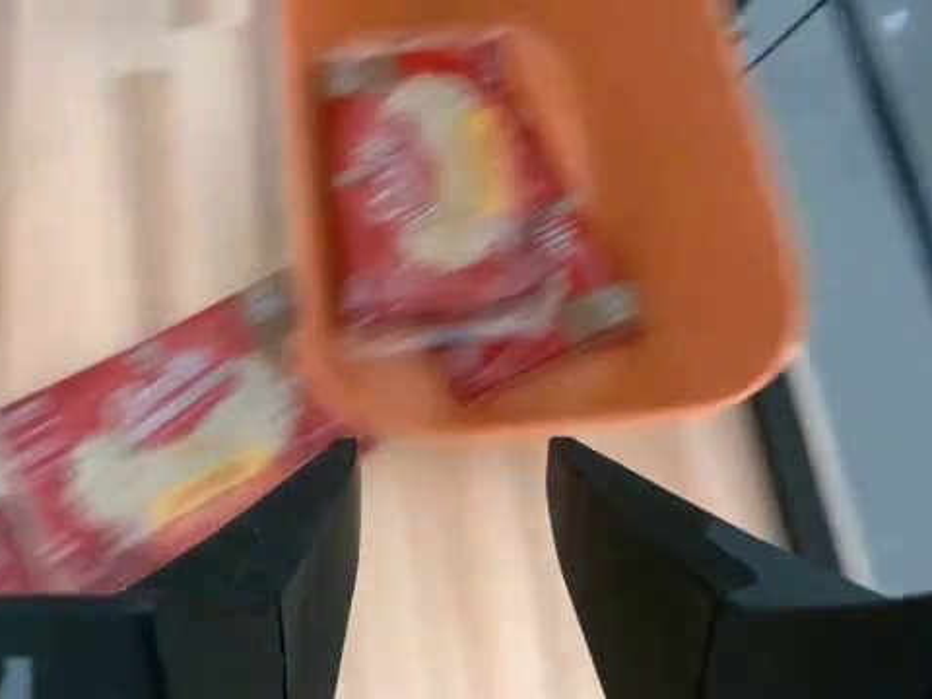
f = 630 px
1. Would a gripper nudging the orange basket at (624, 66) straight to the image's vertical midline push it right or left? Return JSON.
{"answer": "left"}
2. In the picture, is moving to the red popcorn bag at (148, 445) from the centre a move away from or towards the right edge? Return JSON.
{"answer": "away from"}
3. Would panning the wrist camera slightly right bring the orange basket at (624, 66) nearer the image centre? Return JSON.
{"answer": "yes"}
